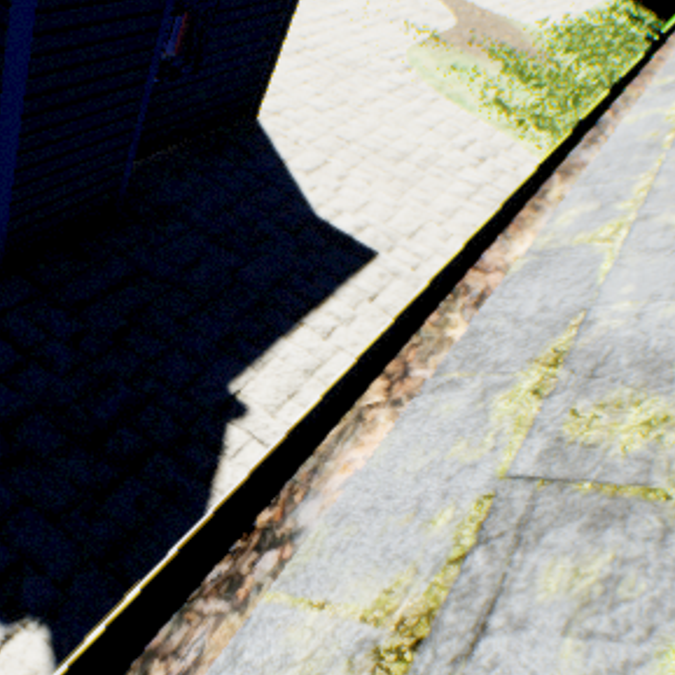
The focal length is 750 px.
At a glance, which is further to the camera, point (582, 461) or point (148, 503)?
point (148, 503)

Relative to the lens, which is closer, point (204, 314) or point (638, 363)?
point (638, 363)

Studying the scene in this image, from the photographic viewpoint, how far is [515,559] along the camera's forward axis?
126cm

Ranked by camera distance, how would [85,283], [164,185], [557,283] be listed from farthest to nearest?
[164,185]
[85,283]
[557,283]

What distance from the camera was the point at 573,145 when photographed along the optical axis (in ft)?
15.2

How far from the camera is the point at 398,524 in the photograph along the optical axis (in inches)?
55.2

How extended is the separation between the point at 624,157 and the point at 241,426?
3.88m

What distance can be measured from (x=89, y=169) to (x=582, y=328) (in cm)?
641

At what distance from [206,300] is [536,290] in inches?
227

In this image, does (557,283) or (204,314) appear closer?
(557,283)

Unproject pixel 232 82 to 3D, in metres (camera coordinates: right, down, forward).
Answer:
(-1.54, -3.45, 10.72)

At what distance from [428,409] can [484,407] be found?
0.12 meters

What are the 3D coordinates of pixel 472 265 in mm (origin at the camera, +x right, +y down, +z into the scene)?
(478, -254, 3066)

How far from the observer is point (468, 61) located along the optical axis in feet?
60.8

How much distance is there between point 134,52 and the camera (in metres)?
7.09

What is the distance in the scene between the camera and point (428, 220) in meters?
11.4

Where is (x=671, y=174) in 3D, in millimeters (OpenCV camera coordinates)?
(1223, -593, 3298)

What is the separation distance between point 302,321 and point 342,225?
2.43 meters

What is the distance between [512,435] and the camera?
5.37 feet

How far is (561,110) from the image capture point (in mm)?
18208

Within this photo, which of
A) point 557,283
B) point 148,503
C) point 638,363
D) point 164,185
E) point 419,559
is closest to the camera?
point 419,559

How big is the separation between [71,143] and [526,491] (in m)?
6.52

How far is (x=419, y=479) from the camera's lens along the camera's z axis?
1.53 m
